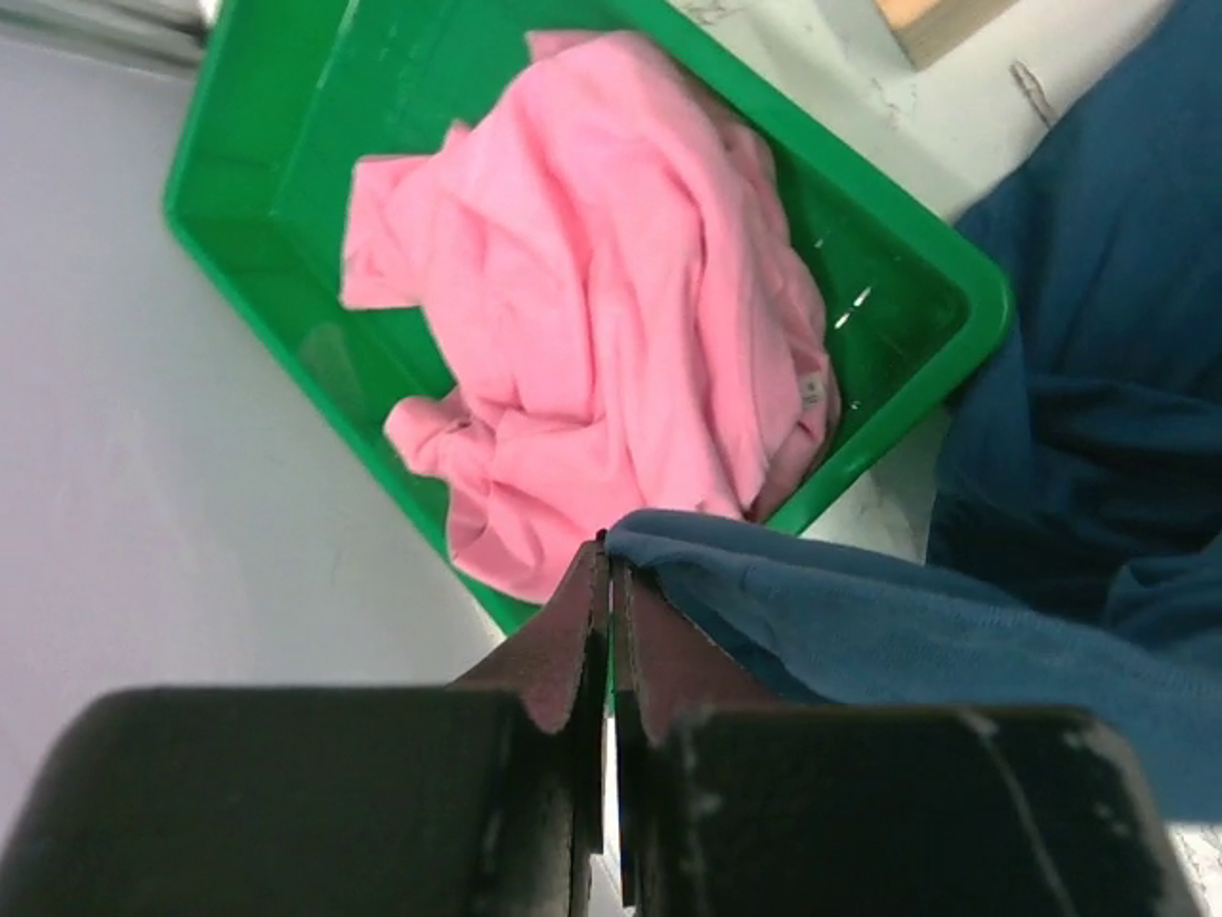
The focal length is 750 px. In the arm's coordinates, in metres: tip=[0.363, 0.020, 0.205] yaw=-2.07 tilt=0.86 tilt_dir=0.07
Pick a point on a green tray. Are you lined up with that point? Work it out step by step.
Green tray: pixel (319, 85)
Going straight down, the gripper lands at: (824, 450)
Gap right in the image ~ -0.304 m
Gap up in the image ~ 0.177 m
Image right, in the arm's axes = (cos(yaw), sin(yaw)) = (cos(-2.07), sin(-2.07)) = (-0.479, -0.878)
Image up, in the arm's axes = (-sin(yaw), cos(yaw)) = (0.878, -0.479)
Move = gap right * image right + gap up * image up = -0.304 * (-0.479, -0.878) + 0.177 * (0.878, -0.479) = (0.301, 0.182) m
Goal = tip + move = (0.363, 0.020) + (0.301, 0.182) = (0.664, 0.202) m
Length of the move = sqrt(0.301**2 + 0.182**2) = 0.352 m
Lined up (within 0.02 m)? 0.352 >= 0.02, so no
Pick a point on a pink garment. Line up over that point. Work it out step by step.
Pink garment: pixel (621, 300)
Going straight down, the gripper lands at: (824, 450)
Gap right in the image ~ -0.082 m
Gap up in the image ~ 0.053 m
Image right, in the arm's axes = (cos(yaw), sin(yaw)) = (cos(-2.07), sin(-2.07)) = (-0.479, -0.878)
Image up, in the arm's axes = (-sin(yaw), cos(yaw)) = (0.878, -0.479)
Move = gap right * image right + gap up * image up = -0.082 * (-0.479, -0.878) + 0.053 * (0.878, -0.479) = (0.086, 0.047) m
Goal = tip + move = (0.363, 0.020) + (0.086, 0.047) = (0.449, 0.067) m
Length of the move = sqrt(0.086**2 + 0.047**2) = 0.098 m
Lined up before the move (within 0.02 m)? 0.098 >= 0.02, so no
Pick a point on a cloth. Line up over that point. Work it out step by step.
Cloth: pixel (829, 621)
Going straight down, the gripper lands at: (824, 450)
Gap right in the image ~ 0.043 m
Gap up in the image ~ -0.005 m
Image right, in the arm's axes = (cos(yaw), sin(yaw)) = (cos(-2.07), sin(-2.07)) = (-0.479, -0.878)
Image up, in the arm's axes = (-sin(yaw), cos(yaw)) = (0.878, -0.479)
Move = gap right * image right + gap up * image up = 0.043 * (-0.479, -0.878) + (-0.005) * (0.878, -0.479) = (-0.025, -0.035) m
Goal = tip + move = (0.363, 0.020) + (-0.025, -0.035) = (0.338, -0.015) m
Length of the move = sqrt((-0.025)**2 + (-0.035)**2) = 0.043 m
Lined up before the move (within 0.02 m)? 0.043 >= 0.02, so no
